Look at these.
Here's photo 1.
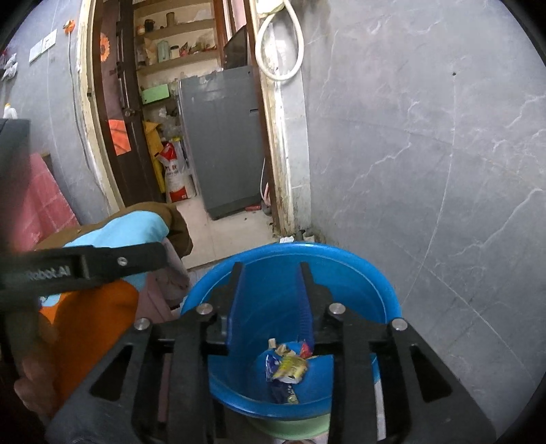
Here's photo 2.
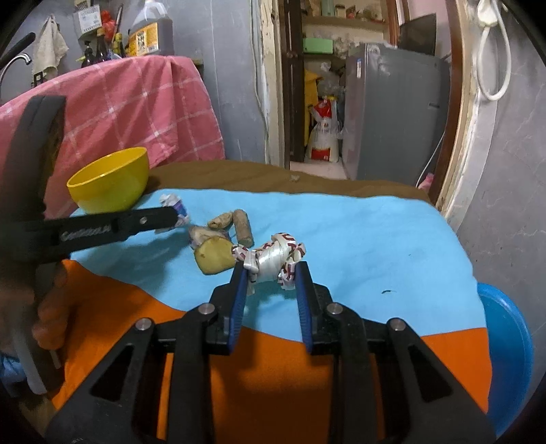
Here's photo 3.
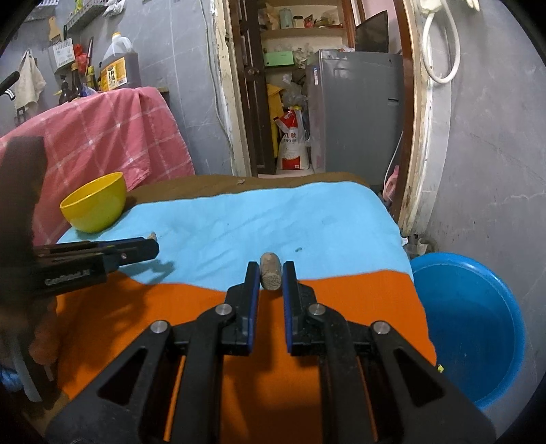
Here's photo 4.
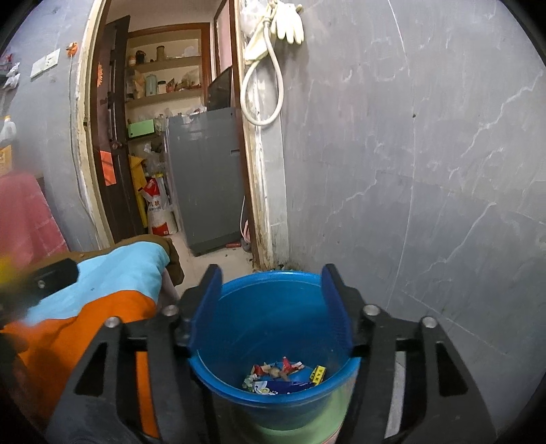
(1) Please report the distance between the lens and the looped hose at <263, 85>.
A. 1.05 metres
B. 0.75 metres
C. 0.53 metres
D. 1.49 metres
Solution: B.
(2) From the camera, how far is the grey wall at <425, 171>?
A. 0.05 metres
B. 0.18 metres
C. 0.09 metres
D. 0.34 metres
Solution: D.
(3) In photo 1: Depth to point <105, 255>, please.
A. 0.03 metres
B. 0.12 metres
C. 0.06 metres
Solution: C.
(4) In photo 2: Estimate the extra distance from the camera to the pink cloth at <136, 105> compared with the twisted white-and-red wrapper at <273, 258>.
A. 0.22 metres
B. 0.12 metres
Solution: A.
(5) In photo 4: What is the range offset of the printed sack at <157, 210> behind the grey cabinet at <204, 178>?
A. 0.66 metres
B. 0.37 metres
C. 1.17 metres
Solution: B.
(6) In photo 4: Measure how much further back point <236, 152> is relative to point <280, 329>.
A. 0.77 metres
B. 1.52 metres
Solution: A.
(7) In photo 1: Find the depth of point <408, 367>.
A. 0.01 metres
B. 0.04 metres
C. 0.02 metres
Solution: B.
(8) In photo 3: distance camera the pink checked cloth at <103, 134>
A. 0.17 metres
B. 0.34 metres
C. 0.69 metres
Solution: B.
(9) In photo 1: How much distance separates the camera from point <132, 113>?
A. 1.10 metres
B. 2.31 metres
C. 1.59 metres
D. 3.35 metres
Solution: A.
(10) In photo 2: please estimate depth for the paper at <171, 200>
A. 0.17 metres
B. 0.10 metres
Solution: A.
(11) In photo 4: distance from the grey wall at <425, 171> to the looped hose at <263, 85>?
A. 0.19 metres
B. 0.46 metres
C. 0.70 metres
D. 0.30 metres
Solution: C.
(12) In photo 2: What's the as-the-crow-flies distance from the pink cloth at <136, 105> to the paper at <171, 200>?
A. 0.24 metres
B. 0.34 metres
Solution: B.
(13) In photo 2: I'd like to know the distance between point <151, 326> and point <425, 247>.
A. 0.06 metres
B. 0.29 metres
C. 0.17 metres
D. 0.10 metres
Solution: C.
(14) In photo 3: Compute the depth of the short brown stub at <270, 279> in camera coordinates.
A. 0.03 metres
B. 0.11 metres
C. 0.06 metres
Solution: B.
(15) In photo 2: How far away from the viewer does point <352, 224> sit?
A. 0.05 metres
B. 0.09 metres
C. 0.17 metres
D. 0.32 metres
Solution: C.
